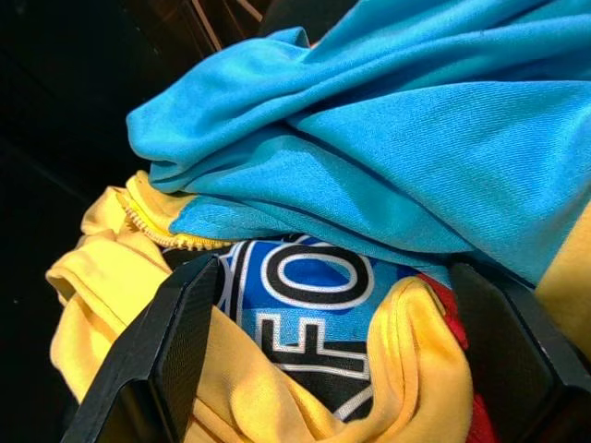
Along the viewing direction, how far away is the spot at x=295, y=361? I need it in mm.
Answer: That's 103 millimetres.
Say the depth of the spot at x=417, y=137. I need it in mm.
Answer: Somewhere near 85 millimetres.
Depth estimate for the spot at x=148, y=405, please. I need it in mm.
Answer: It's roughly 70 millimetres from the lens.
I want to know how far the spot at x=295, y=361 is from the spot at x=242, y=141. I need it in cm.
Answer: 6.9 centimetres or so.
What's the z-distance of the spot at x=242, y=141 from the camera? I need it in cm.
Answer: 12.2 centimetres or so.
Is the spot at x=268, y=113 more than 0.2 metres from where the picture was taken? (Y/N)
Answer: N
